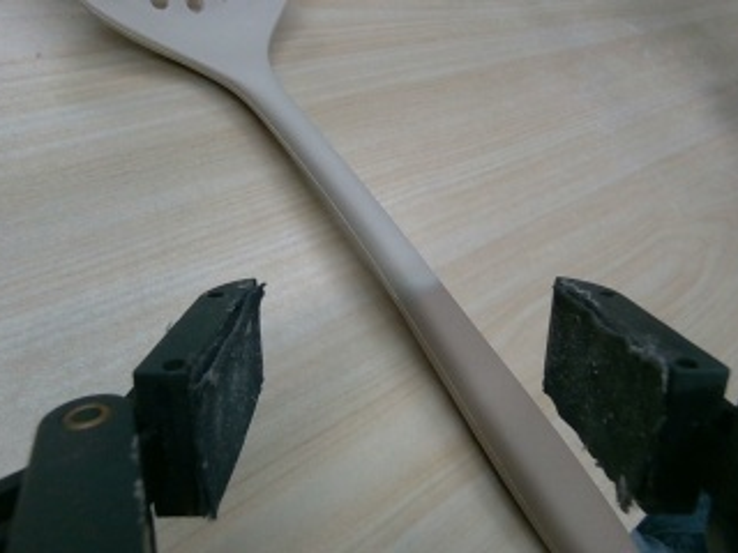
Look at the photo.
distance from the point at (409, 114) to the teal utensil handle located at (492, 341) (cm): No teal utensil handle visible
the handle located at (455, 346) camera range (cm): 15.8
